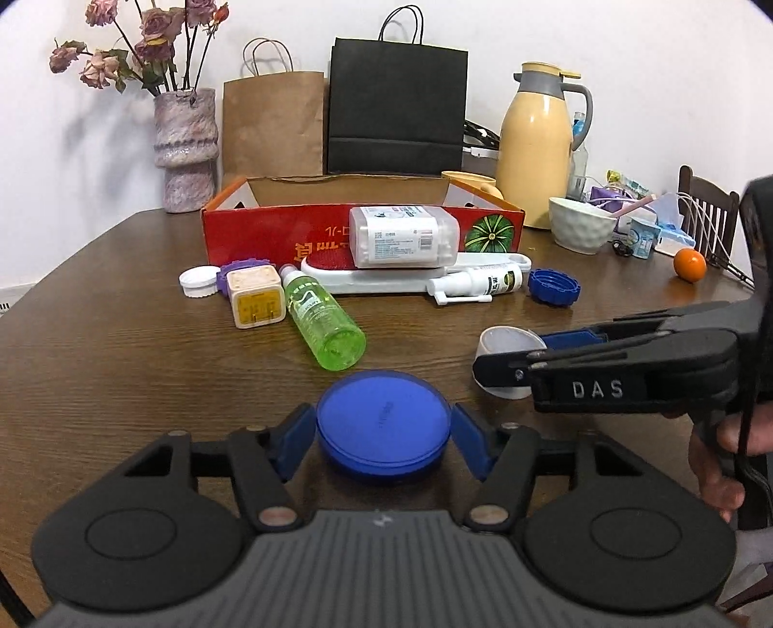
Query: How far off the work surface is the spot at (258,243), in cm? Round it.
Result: 4 centimeters
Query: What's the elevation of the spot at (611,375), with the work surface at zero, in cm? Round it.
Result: 7 centimeters
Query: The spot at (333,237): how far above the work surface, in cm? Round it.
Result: 4 centimeters
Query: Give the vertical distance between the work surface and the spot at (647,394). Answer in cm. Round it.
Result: 7 centimeters
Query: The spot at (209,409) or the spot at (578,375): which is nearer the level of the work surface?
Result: the spot at (209,409)
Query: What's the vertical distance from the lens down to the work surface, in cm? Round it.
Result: 14 centimeters
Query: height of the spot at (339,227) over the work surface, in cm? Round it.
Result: 5 centimeters
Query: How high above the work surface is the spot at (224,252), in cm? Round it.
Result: 3 centimeters
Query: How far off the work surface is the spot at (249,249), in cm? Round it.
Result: 3 centimeters
